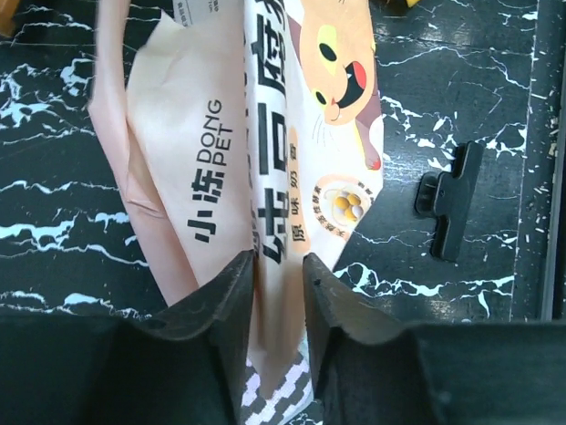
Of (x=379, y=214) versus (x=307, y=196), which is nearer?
(x=307, y=196)

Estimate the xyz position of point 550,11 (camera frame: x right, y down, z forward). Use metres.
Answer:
(0.234, -0.176, 0.310)

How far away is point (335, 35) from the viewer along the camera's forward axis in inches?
7.63

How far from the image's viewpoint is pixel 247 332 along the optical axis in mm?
118

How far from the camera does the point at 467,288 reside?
0.301 metres

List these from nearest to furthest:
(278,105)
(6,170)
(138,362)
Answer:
(138,362), (278,105), (6,170)

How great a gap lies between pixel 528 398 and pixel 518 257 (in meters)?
0.333

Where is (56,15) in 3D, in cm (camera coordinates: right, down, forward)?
(-18.6, -16.1, 28.9)

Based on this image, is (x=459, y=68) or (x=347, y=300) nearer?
(x=347, y=300)

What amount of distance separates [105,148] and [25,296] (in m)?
0.202

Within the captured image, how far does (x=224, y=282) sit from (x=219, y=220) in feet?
0.193

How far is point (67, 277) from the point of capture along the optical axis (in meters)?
0.288

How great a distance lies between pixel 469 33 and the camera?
0.302 m

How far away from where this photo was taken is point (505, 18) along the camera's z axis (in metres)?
0.304

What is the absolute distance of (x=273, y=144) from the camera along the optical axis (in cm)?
13.3

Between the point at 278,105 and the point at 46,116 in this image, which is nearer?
the point at 278,105

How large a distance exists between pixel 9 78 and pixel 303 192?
279 mm

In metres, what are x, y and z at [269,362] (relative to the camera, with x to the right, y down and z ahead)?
(-0.005, 0.059, 0.140)

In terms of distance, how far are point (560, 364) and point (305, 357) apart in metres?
0.268

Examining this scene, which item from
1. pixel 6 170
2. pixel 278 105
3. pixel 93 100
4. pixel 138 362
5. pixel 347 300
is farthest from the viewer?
pixel 6 170

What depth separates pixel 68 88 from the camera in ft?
0.949

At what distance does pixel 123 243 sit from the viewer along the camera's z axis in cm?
29.0

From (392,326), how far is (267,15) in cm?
11.9
